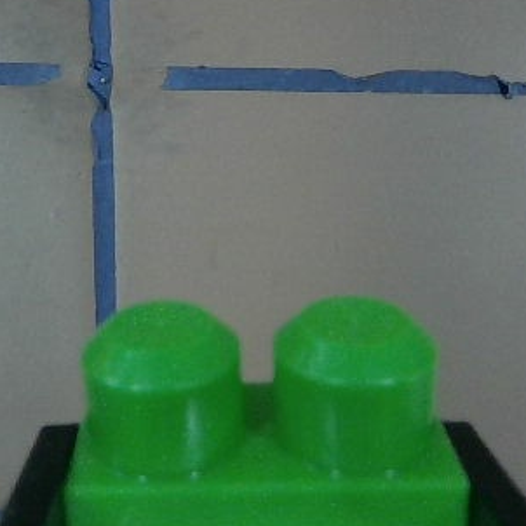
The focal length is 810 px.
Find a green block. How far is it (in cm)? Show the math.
Location: (260, 465)
Edges: (79, 442), (448, 442)
Span in the image = 448 - 79 = 369 px
Actual span: about 6.2 cm
Distance from the camera = focal length * actual span / span in the image = 810 * 6.2 / 369 = 13.6 cm
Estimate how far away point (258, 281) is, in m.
0.382
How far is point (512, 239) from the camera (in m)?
0.373
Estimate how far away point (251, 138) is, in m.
0.360
